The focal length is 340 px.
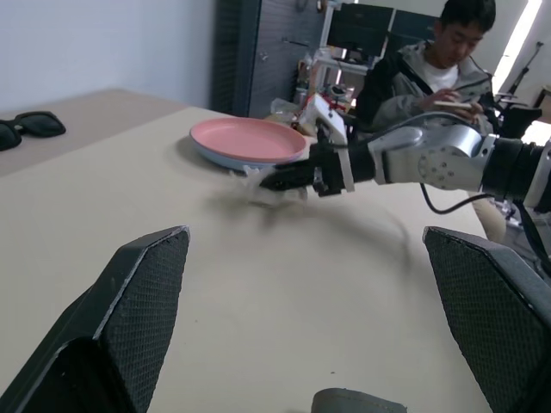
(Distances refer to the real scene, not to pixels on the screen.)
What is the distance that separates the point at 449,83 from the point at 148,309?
1.318 metres

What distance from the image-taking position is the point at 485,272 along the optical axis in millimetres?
74

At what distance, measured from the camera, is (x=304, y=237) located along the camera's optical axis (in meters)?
0.388

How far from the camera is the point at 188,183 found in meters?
0.453

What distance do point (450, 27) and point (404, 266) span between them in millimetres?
949

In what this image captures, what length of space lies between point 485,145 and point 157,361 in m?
0.366

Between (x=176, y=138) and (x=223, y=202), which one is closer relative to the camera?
(x=223, y=202)

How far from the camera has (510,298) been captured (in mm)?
65

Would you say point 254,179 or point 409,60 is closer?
point 254,179

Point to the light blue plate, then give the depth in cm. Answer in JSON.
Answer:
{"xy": [226, 161], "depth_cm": 50.6}

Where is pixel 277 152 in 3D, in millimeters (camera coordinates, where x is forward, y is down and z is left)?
(592, -98, -2)

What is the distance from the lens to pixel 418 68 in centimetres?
114.9

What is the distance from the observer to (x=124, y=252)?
2.98 inches

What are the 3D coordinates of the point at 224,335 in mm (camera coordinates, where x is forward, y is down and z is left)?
(251, 93, 39)

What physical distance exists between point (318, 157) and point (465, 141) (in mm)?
151

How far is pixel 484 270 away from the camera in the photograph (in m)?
0.074

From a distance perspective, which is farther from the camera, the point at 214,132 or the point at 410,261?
the point at 214,132

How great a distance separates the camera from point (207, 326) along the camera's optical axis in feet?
0.837
